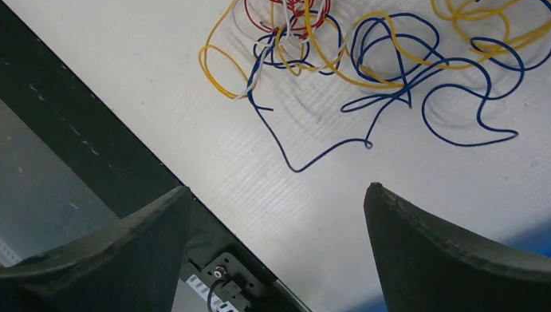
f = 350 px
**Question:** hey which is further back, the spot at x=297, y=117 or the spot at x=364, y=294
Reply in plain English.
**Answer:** Between the spot at x=297, y=117 and the spot at x=364, y=294, the object deeper in the scene is the spot at x=364, y=294.

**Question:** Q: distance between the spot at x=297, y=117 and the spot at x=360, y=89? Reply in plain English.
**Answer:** As the crow flies, the spot at x=297, y=117 to the spot at x=360, y=89 is 2.3 inches.

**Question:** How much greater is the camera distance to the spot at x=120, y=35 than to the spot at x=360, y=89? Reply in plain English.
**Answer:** The depth of the spot at x=120, y=35 exceeds that of the spot at x=360, y=89 by 2.6 inches.

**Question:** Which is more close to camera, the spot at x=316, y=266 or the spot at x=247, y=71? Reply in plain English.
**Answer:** In the comparison between the spot at x=316, y=266 and the spot at x=247, y=71, the closer to the camera is the spot at x=247, y=71.

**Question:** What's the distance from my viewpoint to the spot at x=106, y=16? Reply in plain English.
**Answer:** The distance from the camera to the spot at x=106, y=16 is 12.5 inches.

